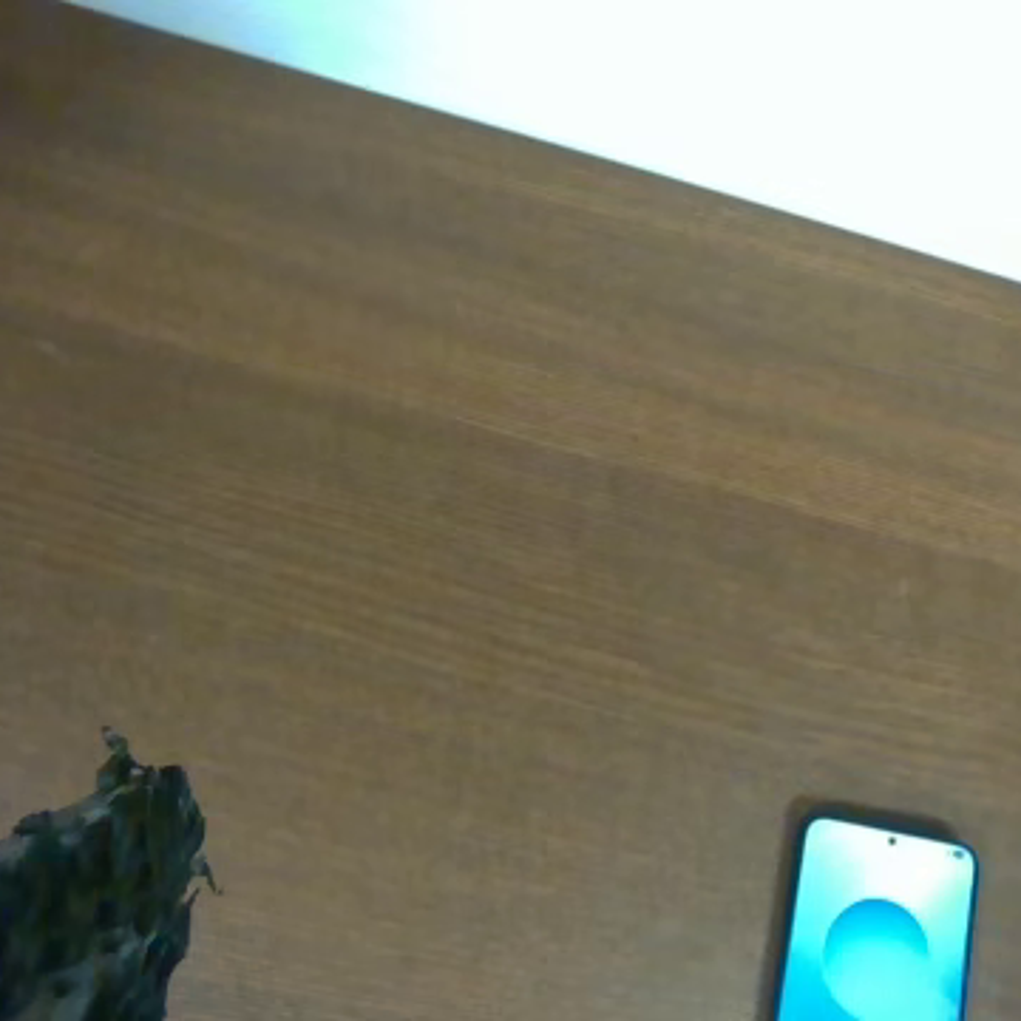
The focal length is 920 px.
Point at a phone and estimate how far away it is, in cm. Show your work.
Position in the image: (874, 940)
Endpoints: (783, 911), (972, 931)
Span in pixels = √((972 − 783)² + (931 − 911)²) = 190 px
Real span ≈ 7.8 cm
Distance from the camera = focal length × real span / span in pixels = 920 × 7.8 / 190 = 37.8 cm
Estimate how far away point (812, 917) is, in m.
0.36
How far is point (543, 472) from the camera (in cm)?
40.4
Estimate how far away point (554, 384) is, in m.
0.41
